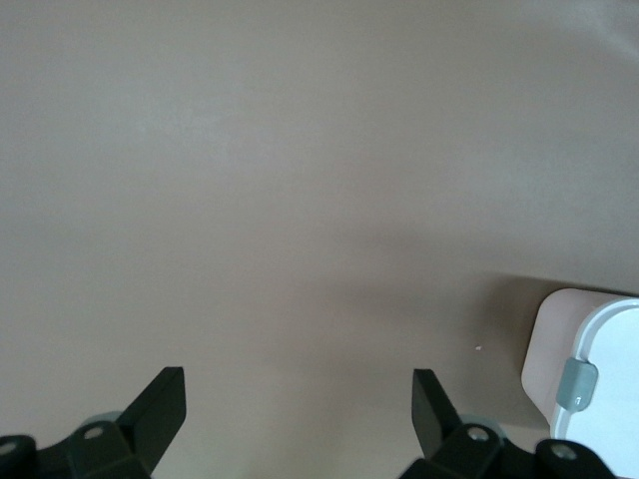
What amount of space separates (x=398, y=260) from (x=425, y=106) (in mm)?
235

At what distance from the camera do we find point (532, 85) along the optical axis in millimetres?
566

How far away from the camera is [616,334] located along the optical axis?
46.7cm

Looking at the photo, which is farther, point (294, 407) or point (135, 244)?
point (294, 407)

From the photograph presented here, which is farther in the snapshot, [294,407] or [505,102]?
[294,407]

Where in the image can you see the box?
(546, 350)

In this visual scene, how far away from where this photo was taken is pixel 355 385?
637 millimetres

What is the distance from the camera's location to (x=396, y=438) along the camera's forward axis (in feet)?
2.145

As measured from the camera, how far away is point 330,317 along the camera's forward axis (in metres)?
0.617

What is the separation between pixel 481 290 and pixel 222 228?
1.377ft

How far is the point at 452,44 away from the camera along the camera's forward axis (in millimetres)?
555

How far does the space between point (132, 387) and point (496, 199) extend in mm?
656

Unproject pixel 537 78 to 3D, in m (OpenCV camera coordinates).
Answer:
(0.317, -0.244, 0.565)

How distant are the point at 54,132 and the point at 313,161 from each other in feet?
1.256

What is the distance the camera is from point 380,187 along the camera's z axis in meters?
0.586

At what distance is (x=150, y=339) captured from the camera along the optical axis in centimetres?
61.8

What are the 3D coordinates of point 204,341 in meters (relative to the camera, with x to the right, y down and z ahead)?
(-0.190, 0.157, 0.620)
